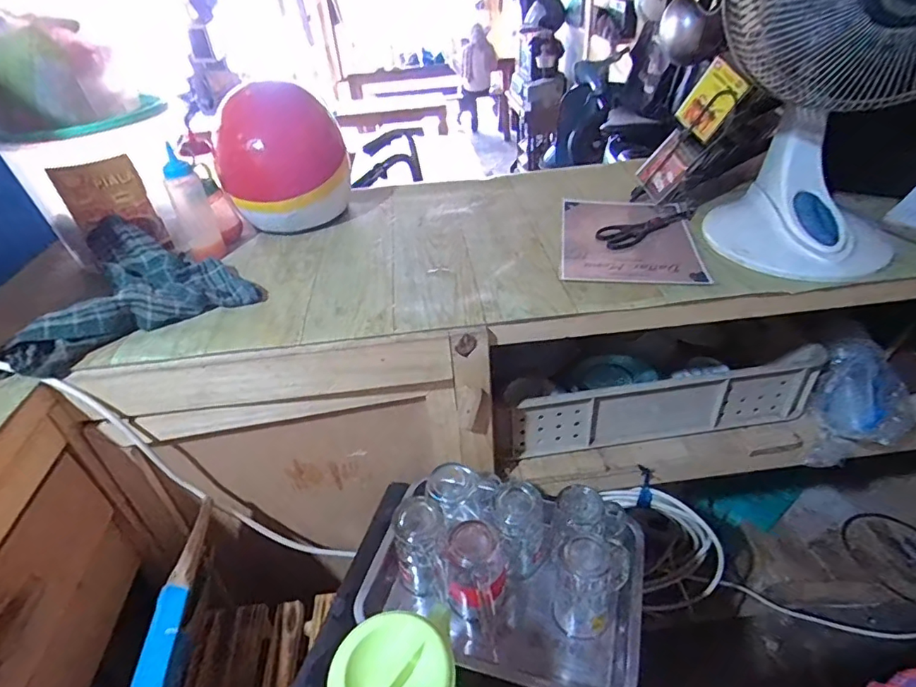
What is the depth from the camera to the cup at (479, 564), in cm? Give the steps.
Edge pixels: (468, 520), (478, 619)
Physical size parallel to the image plane ~ 12.5 cm
Size in the image = sqrt((478 - 468)**2 + (619 - 520)**2) = 100 px
Focal length ~ 520 px
Depth = focal length * physical size / size in the image = 520 * 12.5 / 100 = 65.0 cm
